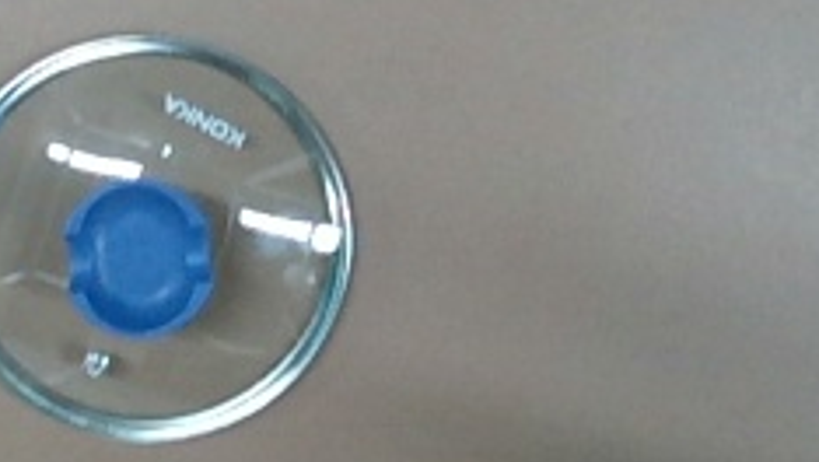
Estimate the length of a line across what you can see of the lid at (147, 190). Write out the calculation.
Actual size ≈ 17.2 cm
Endpoints: (147, 36), (147, 439)
Size in the image = 439 - 36 = 403 px
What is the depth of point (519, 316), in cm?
58.4
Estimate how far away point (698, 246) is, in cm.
58.1
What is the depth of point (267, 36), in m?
0.569
